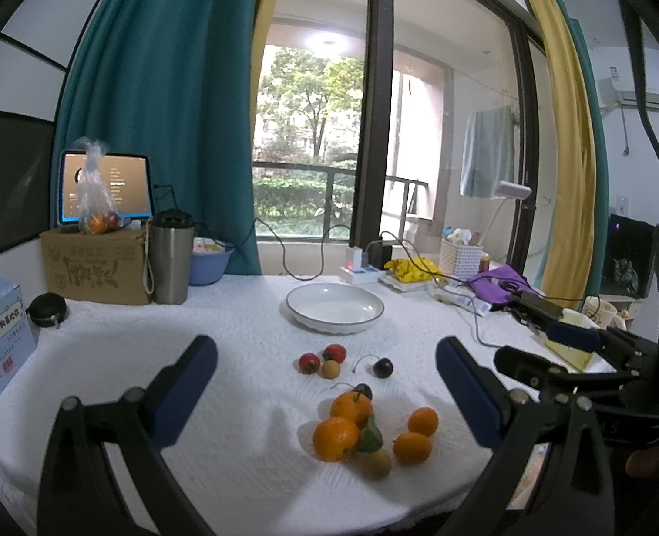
Along the camera's viewing axis, the surface at column 144, row 255 is 0.377 m out.
The image puts the surface at column 219, row 213 at a depth of 0.584 m.
The camera is separated from the surface at column 213, row 75 by 0.443 m.
The camera sees the surface at column 532, row 375 at a depth of 0.109 m.
Between the surface at column 303, row 359 and the surface at column 534, row 183, the one more in the foreground is the surface at column 303, row 359.
